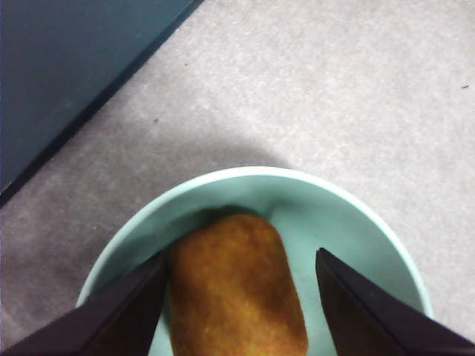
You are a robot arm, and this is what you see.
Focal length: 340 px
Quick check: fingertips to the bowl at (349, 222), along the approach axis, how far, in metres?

around 0.011 m

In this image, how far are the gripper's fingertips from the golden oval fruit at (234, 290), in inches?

around 0.5 in

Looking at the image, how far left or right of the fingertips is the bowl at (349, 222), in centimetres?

4.0 cm right

